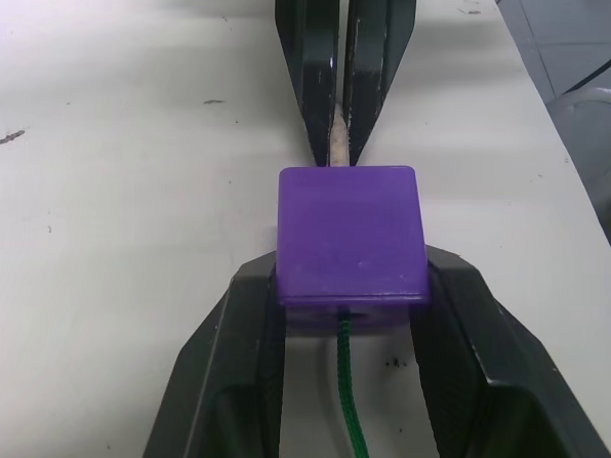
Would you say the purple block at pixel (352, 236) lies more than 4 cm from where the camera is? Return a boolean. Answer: true
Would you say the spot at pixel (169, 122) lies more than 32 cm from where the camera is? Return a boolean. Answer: false
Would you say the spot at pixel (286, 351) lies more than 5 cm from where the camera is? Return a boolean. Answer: true
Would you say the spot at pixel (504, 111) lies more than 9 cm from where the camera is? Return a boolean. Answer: true
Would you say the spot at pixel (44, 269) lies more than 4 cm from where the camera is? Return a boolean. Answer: true
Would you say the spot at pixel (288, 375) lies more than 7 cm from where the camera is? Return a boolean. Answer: true
